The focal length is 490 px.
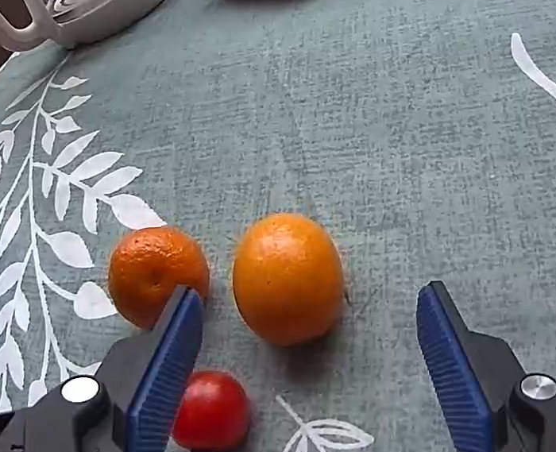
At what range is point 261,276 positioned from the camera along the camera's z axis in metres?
0.16

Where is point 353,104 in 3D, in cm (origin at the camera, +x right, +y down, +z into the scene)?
(3.5, -5.7, 22.5)

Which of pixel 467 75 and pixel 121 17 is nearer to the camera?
pixel 467 75

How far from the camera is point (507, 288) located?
6.01 inches

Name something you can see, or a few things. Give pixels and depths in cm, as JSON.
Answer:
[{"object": "leaf-print cloth", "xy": [472, 137], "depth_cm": 19.0}, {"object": "red fruit", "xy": [214, 411], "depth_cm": 14.7}]

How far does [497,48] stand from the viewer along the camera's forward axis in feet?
0.68

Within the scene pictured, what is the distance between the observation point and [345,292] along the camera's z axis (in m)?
0.18

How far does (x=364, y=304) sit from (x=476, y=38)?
0.472 feet

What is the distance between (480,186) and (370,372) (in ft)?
0.27

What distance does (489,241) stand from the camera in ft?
0.54

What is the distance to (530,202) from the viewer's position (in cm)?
16.4

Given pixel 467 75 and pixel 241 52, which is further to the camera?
pixel 241 52

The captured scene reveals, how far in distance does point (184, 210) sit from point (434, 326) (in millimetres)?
151

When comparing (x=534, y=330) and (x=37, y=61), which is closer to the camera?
(x=534, y=330)

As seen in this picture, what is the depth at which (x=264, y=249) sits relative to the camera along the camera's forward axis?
16.0 centimetres

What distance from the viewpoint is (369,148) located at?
20.8cm

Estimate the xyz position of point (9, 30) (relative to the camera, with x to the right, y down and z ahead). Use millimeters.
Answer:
(-238, -162, 356)

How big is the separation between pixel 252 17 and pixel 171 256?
195 millimetres
